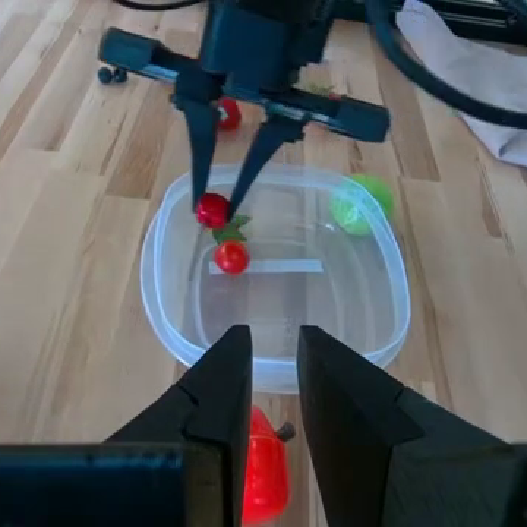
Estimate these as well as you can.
How far would the fingers have to move in a straight line to touch the red fruit located at column 261, row 467?

about 16.2 cm

